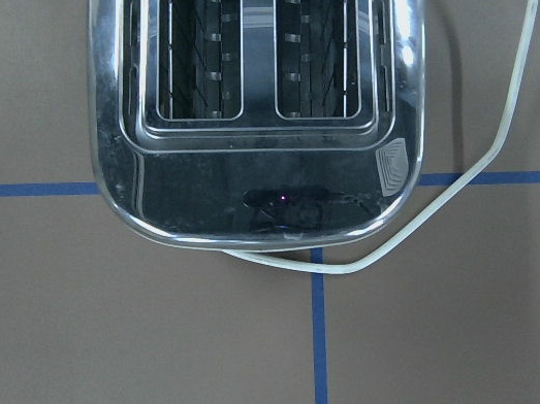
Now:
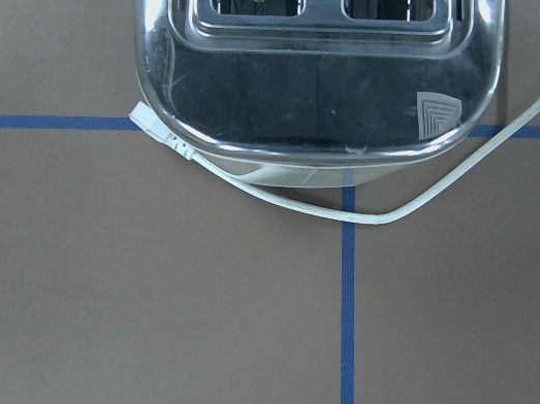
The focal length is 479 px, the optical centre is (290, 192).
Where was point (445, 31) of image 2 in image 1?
[371, 123]
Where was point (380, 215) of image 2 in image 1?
[347, 265]
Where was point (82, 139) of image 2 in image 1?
[60, 204]
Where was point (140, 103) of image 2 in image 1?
hidden
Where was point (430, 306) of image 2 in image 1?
[398, 350]
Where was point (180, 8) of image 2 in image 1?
[130, 113]
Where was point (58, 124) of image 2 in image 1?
[38, 190]
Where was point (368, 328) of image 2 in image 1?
[340, 374]
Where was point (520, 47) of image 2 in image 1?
[473, 99]
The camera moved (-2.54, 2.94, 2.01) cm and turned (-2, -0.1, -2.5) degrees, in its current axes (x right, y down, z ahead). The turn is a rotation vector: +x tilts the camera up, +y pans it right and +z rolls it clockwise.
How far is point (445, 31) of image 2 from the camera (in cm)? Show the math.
In image 1: (371, 123)
Lens distortion: small
Corrected for the turn = (371, 123) rotated by (2, 0.1, 2.5) degrees = (376, 109)
Disparity in y = 109 − 31 = 78 px
Pixels from centre = 109 − 192 = -83 px
Depth = (focal length × move down − pixels from centre × move ahead) ÷ disparity = (479 × 2.94 − (-83) × 2.01) ÷ 78 = (1408.26 − (-166.83)) ÷ 78 = 1575.09 ÷ 78 = 20.2 cm
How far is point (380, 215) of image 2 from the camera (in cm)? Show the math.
In image 1: (347, 265)
Lens distortion: small
Corrected for the turn = (347, 265) rotated by (2, 0.1, 2.5) degrees = (345, 250)
Disparity in x = 345 − 380 = -35 px
Pixels from centre = 345 − 290 = 55 px
Depth = (focal length × move right − pixels from centre × move ahead) ÷ disparity = (479 × (-2.54) − 55 × 2.01) ÷ (-35) = (-1216.66 − 110.55) ÷ (-35) = -1327.21 ÷ (-35) = 37.9 cm
